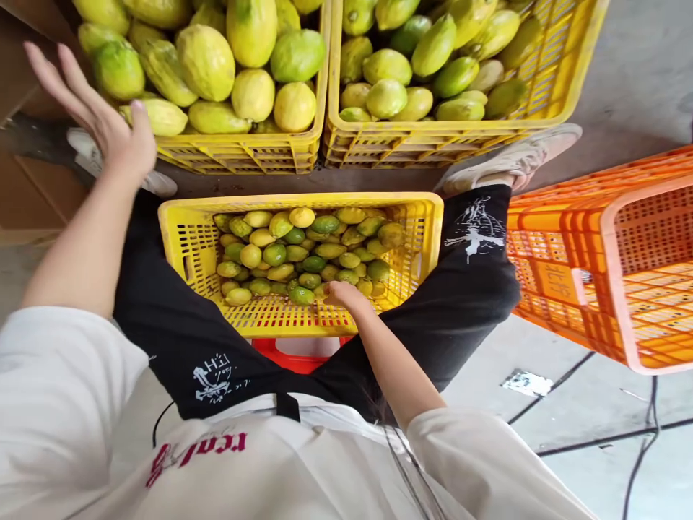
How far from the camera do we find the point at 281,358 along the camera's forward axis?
48.4cm

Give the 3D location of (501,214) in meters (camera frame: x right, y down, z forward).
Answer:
(0.295, -0.121, 0.532)

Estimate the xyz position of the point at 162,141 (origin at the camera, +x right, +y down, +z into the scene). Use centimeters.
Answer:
(-29.5, -25.6, 30.6)

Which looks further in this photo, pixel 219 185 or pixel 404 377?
pixel 219 185

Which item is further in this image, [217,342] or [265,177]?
[265,177]

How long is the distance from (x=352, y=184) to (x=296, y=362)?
601 mm

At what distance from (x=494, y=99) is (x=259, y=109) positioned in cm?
39.6

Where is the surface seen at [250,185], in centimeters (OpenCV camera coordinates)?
(-26.8, -27.7, 58.4)

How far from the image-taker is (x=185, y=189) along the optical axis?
54.8 centimetres

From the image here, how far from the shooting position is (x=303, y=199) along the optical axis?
0.373 metres

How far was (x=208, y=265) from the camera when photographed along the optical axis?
19.50 inches

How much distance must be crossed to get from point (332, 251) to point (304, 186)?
0.259 metres

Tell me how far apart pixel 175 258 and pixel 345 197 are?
1.148 feet

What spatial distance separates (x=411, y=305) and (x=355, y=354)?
0.148 metres

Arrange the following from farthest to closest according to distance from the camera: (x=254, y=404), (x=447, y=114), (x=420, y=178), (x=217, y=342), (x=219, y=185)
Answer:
1. (x=420, y=178)
2. (x=219, y=185)
3. (x=447, y=114)
4. (x=217, y=342)
5. (x=254, y=404)

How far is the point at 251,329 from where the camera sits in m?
0.444

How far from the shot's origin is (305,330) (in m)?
0.450

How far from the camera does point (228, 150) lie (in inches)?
14.99

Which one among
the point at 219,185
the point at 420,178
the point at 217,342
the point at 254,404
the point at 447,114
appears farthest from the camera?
the point at 420,178

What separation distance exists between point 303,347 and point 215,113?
31.89 inches

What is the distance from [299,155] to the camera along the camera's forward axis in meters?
0.437

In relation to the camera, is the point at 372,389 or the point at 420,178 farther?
the point at 420,178

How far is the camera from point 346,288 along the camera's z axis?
45.0cm
